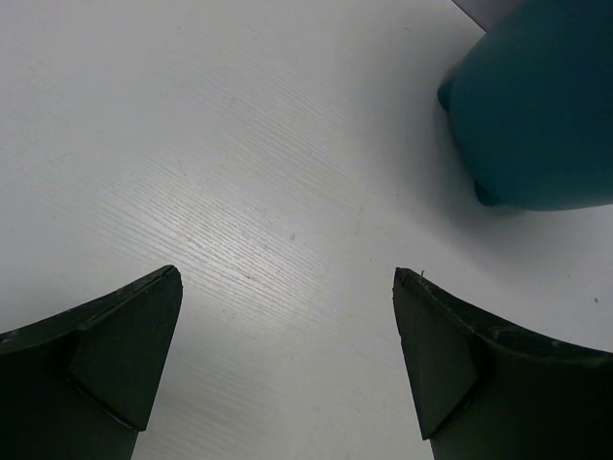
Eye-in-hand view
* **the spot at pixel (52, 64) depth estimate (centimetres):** 27.5
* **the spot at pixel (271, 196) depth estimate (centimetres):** 32.6
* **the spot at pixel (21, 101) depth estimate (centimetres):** 26.4
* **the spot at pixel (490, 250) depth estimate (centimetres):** 41.5
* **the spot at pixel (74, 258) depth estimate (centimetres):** 26.2
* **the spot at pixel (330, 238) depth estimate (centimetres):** 34.1
